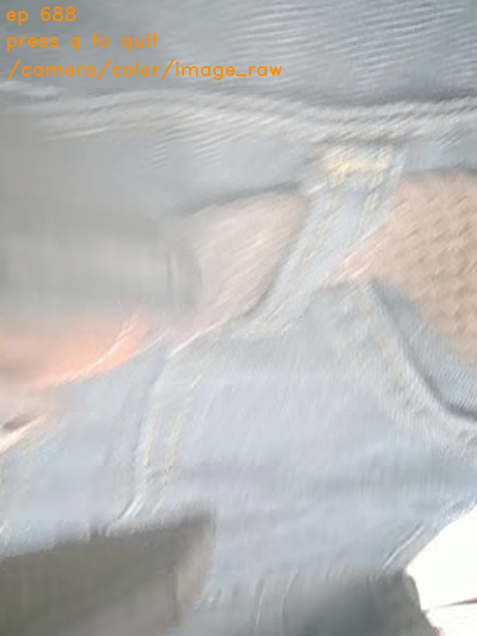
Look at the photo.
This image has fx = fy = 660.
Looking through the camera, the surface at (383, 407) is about nineteen centimetres away.
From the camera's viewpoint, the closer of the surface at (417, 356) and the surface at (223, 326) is the surface at (223, 326).
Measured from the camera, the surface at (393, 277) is fourteen centimetres away.
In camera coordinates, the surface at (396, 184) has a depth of twelve centimetres.
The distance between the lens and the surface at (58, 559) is eight centimetres.
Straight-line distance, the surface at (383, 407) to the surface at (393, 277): seven centimetres.
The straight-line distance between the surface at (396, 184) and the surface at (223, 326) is four centimetres.
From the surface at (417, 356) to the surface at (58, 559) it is twelve centimetres.
